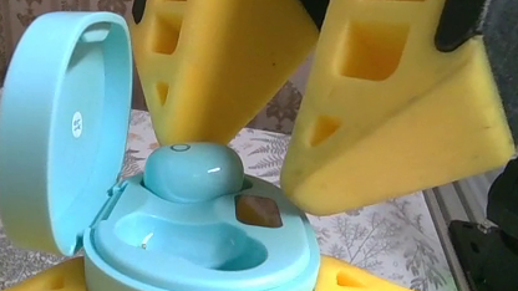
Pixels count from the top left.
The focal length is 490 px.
### Pretend the robot grabs the lid seen at (x=49, y=208) and brings it to the small glossy teal earbud seen at (x=183, y=173). Does the gripper carry it left or right in the frame?
right

### In the photo, is the teal charging case seen at (x=183, y=224) right or left of the lid seen at (x=49, y=208)?
right

### Destination is the small glossy teal earbud seen at (x=183, y=173). Moving the lid seen at (x=49, y=208) there: closer to the camera or farther from the camera?
farther

